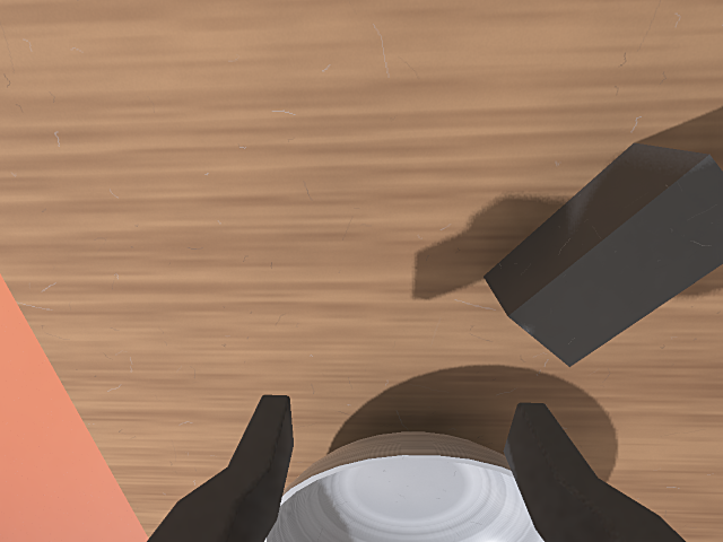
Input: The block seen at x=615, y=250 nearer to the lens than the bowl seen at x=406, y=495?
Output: yes
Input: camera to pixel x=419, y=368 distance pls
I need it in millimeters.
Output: 165 mm
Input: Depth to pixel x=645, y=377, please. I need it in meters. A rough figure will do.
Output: 0.16 m
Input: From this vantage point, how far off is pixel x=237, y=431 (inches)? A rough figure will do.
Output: 8 in
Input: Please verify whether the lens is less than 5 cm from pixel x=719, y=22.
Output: no
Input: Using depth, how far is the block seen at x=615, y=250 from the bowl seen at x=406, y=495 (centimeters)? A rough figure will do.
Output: 18 cm
